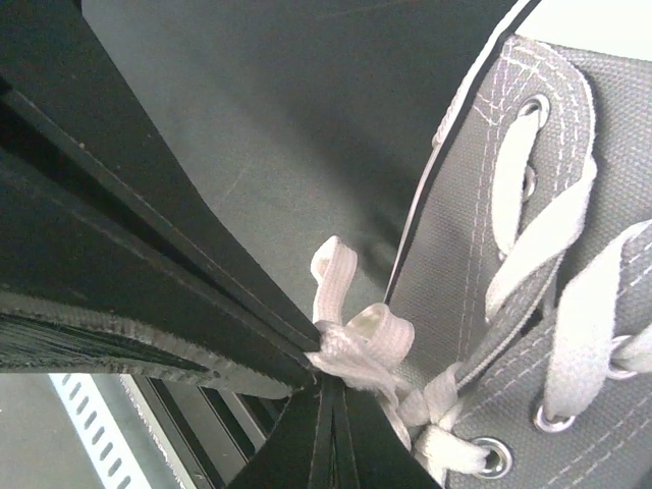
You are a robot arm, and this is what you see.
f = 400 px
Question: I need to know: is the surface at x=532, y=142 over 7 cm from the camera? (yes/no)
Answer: yes

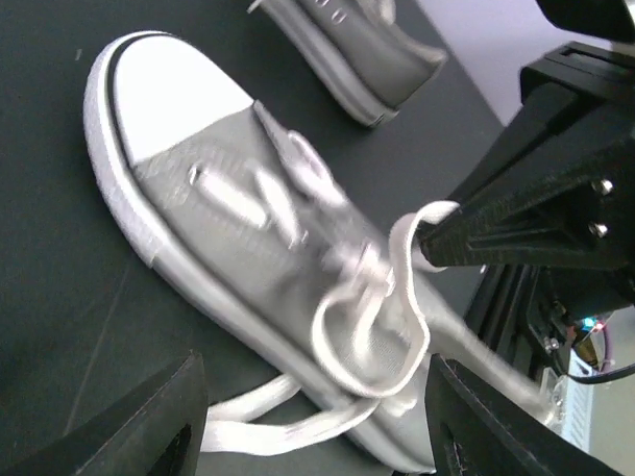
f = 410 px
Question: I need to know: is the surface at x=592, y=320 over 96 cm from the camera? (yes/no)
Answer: no

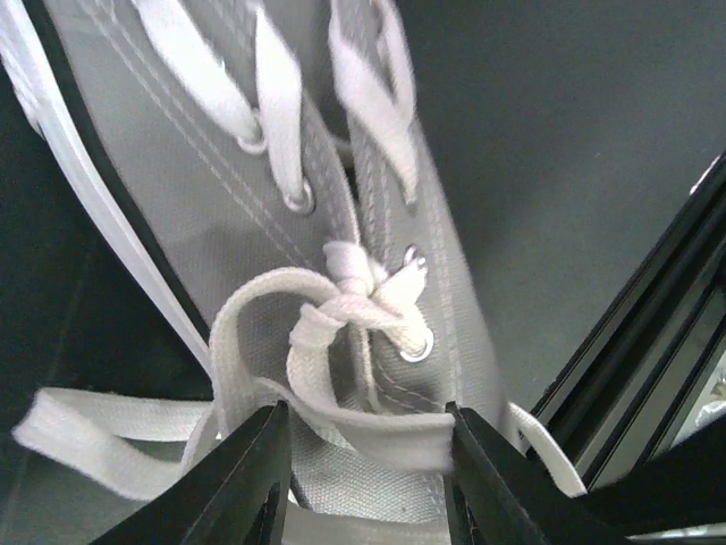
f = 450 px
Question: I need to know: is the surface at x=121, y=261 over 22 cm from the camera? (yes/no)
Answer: no

